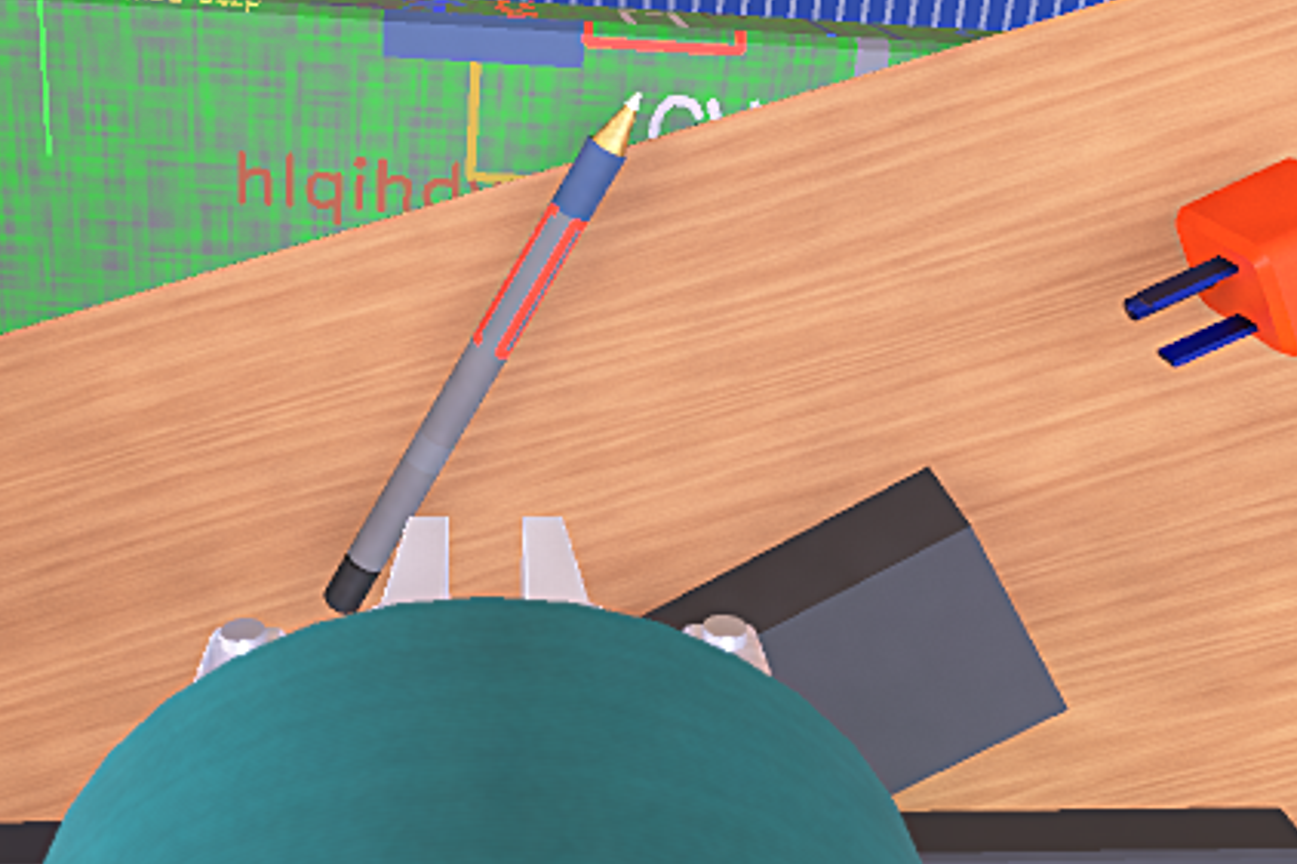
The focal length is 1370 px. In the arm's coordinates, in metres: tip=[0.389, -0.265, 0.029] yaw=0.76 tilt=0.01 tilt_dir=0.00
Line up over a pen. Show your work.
Pen: at (484, 358)
Where the gripper would land: (482, 298)
Error right in the picture ~ 0.001 m
Error up in the picture ~ -0.009 m
Picture right, in the arm's axes = (cos(yaw), sin(yaw)) = (cos(0.76), sin(0.76)) = (0.725, 0.689)
Picture up, in the arm's axes = (-sin(yaw), cos(yaw)) = (-0.689, 0.725)
Move = error right * picture right + error up * picture up = 0.001 * (0.725, 0.689) + (-0.009) * (-0.689, 0.725) = (0.007, -0.006) m
New position = tip + move = (0.389, -0.265) + (0.007, -0.006) = (0.396, -0.271) m
Distance to move = sqrt(0.007**2 + (-0.006)**2) = 0.009 m
Lined up before the move (within 0.02 m)? 0.009 < 0.02, so yes
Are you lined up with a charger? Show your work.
Charger: at (1286, 262)
Where the gripper would land: (482, 298)
Error right in the picture ~ 0.140 m
Error up in the picture ~ 0.018 m
Picture right, in the arm's axes = (cos(yaw), sin(yaw)) = (cos(0.76), sin(0.76)) = (0.725, 0.689)
Picture up, in the arm's axes = (-sin(yaw), cos(yaw)) = (-0.689, 0.725)
Move = error right * picture right + error up * picture up = 0.140 * (0.725, 0.689) + 0.018 * (-0.689, 0.725) = (0.089, 0.110) m
New position = tip + move = (0.389, -0.265) + (0.089, 0.110) = (0.478, -0.155) m
Distance to move = sqrt(0.089**2 + 0.110**2) = 0.141 m
Lined up (within 0.02 m)? 0.141 >= 0.02, so no
